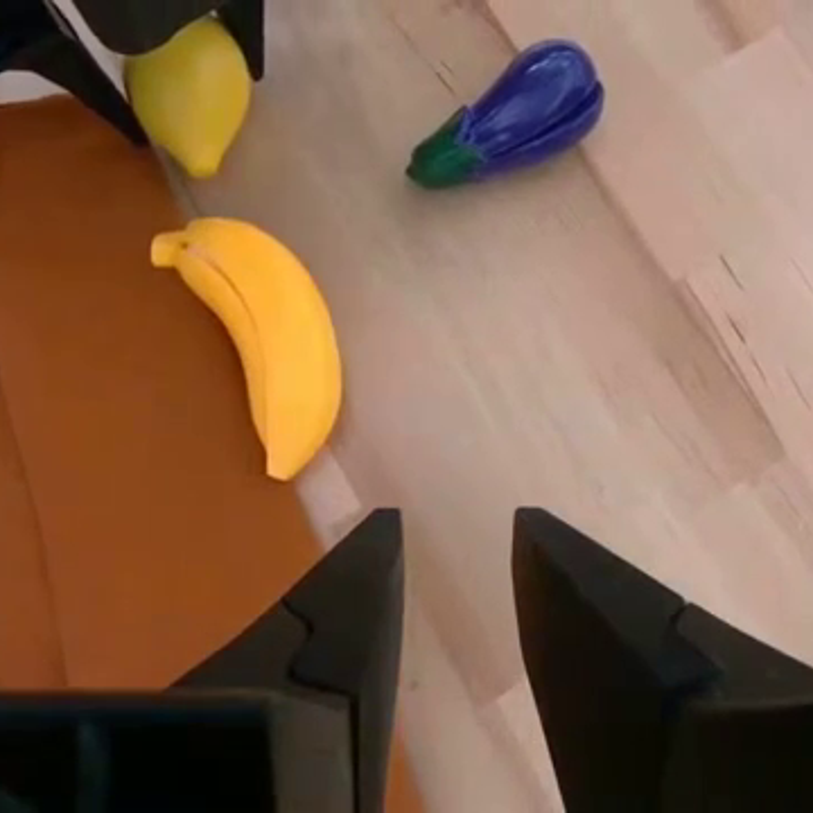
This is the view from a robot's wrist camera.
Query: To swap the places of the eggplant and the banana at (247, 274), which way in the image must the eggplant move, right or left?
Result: Left
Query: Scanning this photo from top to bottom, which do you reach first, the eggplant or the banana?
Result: The eggplant
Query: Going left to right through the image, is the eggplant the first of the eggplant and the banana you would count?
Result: No
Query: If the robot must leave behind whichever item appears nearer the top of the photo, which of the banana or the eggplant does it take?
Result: The banana
